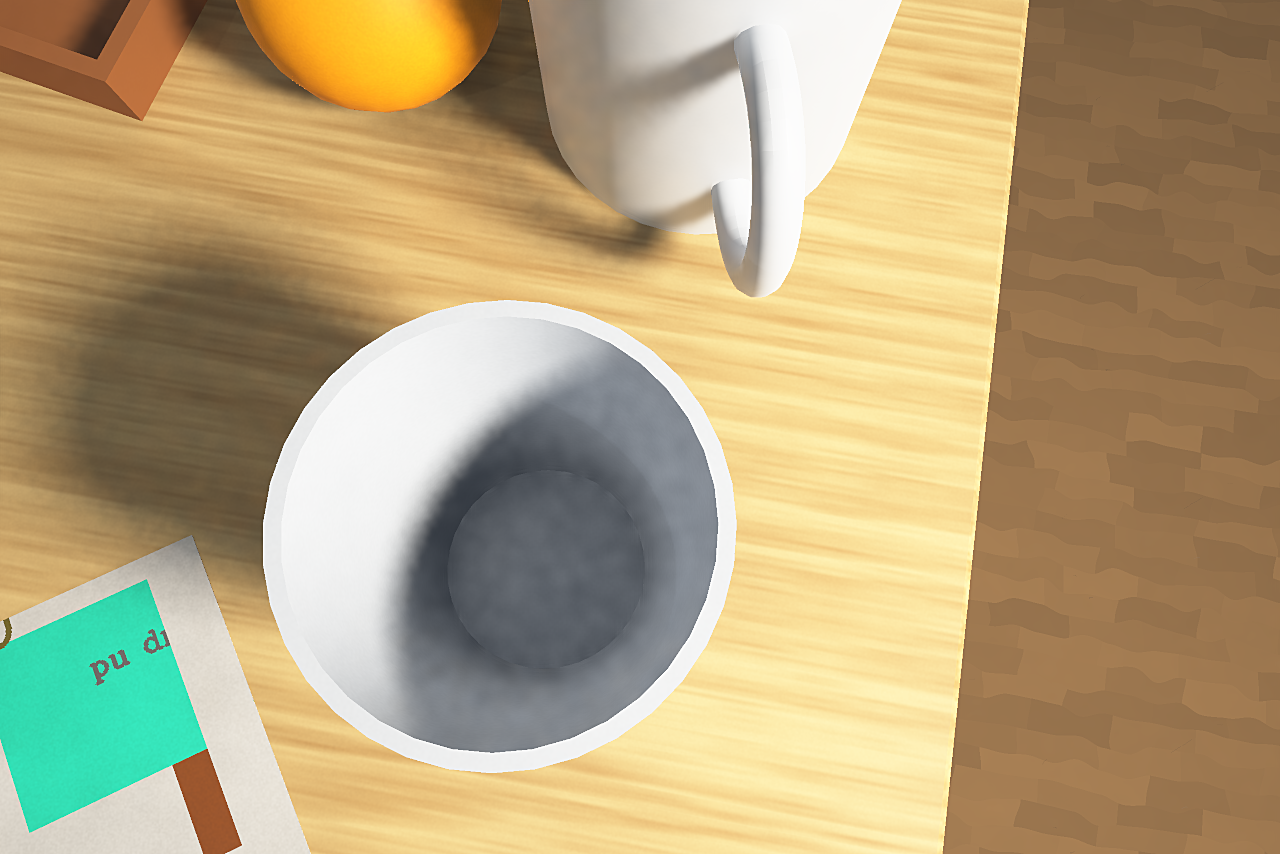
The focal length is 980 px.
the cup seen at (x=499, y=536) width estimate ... 7.7 centimeters
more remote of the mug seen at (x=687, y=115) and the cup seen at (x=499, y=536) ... the cup
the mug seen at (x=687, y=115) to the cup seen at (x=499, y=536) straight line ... 10.9 centimeters
